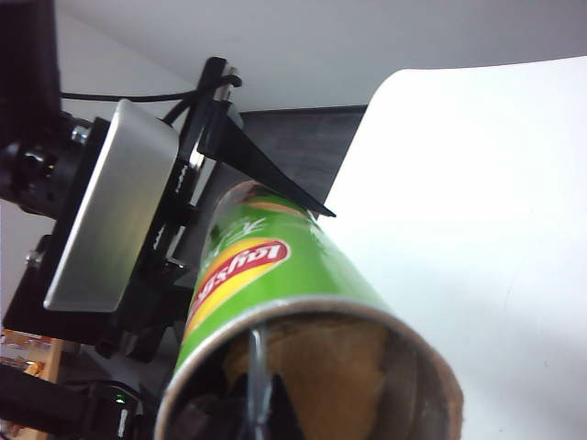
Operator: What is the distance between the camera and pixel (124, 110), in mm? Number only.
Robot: 148
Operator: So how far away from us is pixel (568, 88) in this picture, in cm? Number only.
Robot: 38.9
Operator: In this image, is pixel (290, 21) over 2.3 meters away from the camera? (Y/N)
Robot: N
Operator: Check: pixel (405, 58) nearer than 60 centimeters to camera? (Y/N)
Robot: N
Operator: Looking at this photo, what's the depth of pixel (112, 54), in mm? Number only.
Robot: 2549
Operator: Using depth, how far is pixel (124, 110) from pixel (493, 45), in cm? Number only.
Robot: 113.6
